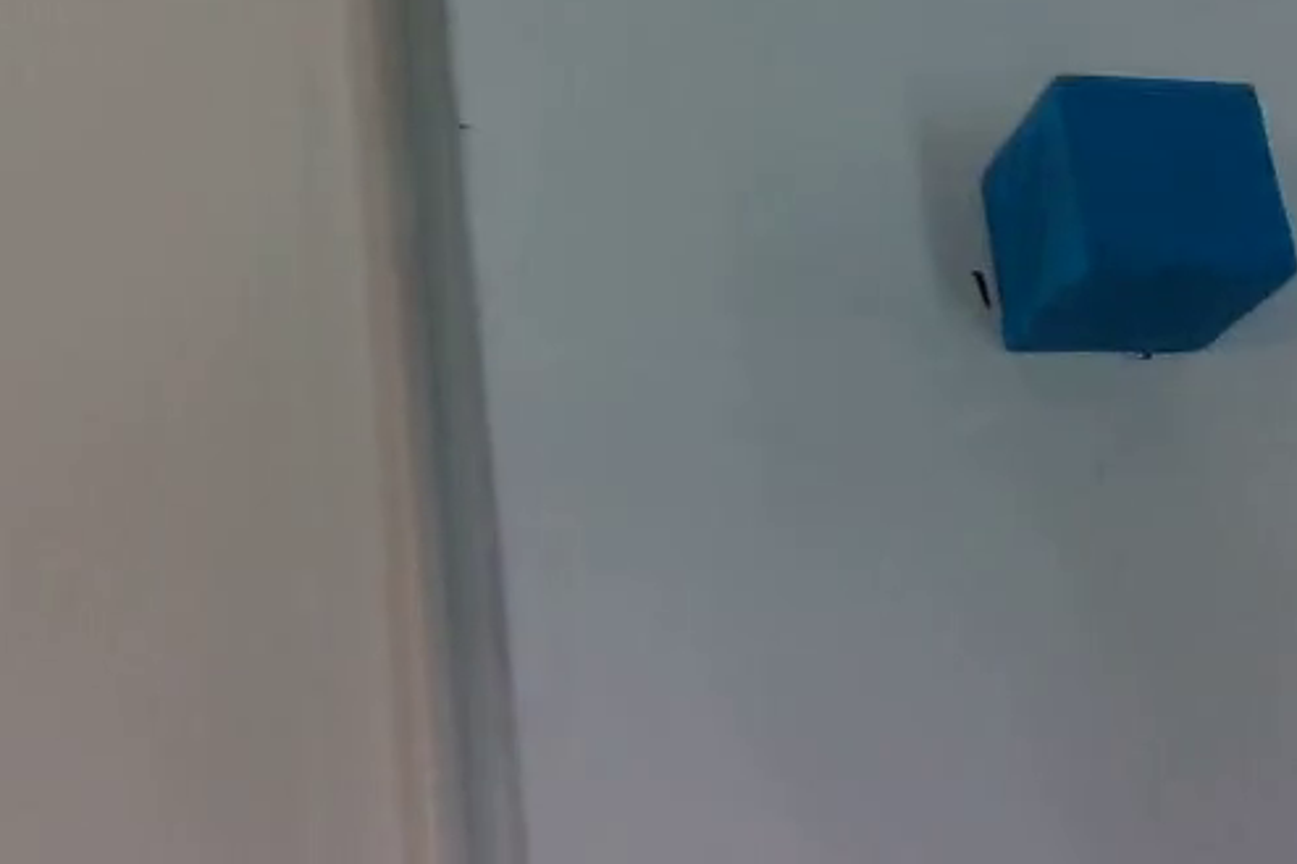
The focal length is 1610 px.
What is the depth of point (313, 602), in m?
0.320
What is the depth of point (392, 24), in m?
0.391
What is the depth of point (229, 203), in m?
0.358
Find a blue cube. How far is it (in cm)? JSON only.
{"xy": [1138, 216], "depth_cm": 34.9}
